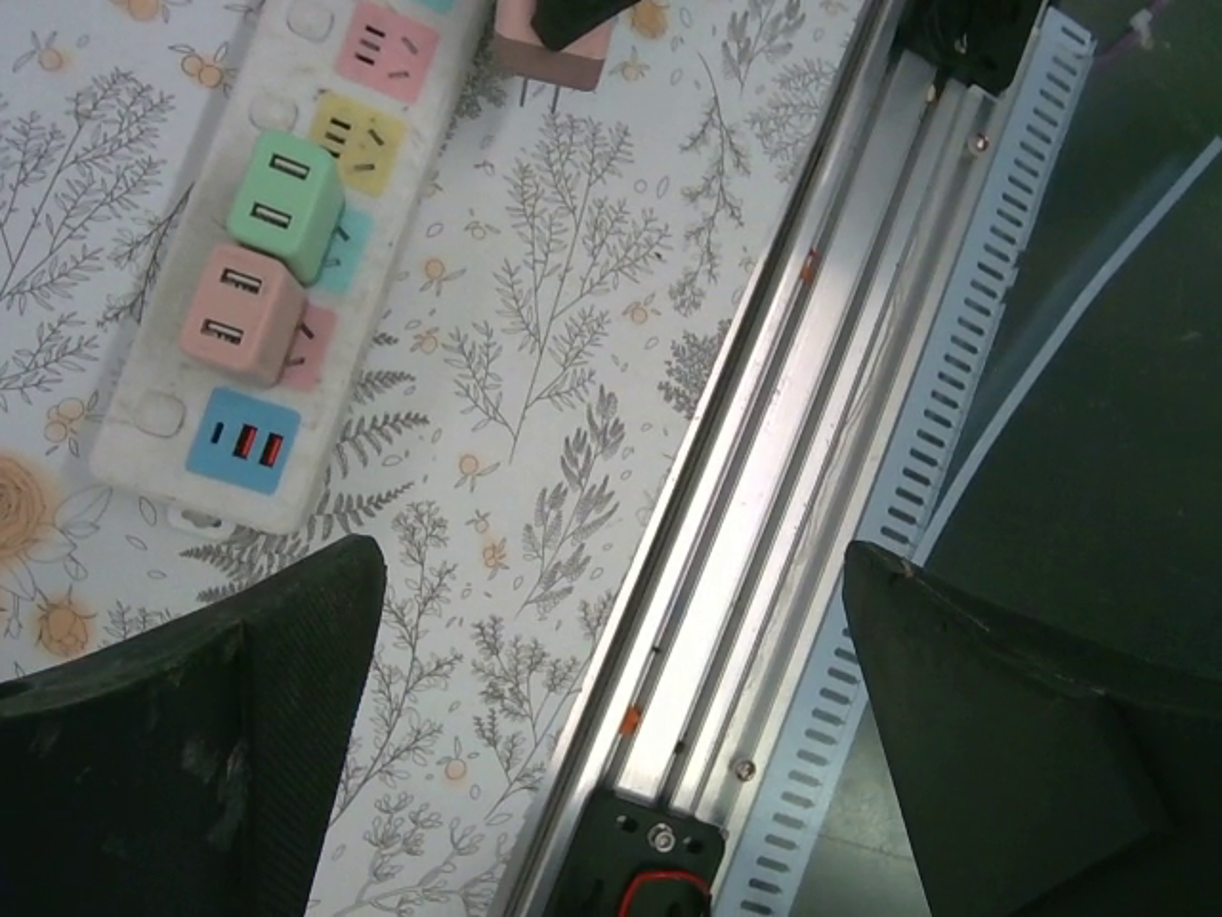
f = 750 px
Q: I'd like to know the width of the pink plug seen at column 239, row 329.
1. 0.04 meters 2. 0.07 meters
A: 1
Q: Pick the farther one: the white power strip seen at column 358, row 77 or the green plug seen at column 287, row 209.
1. the green plug 2. the white power strip
A: 2
Q: Give an estimate of the distance between the pink plug seen at column 239, row 329 and the white power strip seen at column 358, row 77.
1. 0.08 meters 2. 0.13 meters 3. 0.05 meters
A: 2
Q: Range to the pink plug seen at column 239, row 329?
1. 0.54 meters 2. 0.11 meters 3. 0.25 meters
A: 3
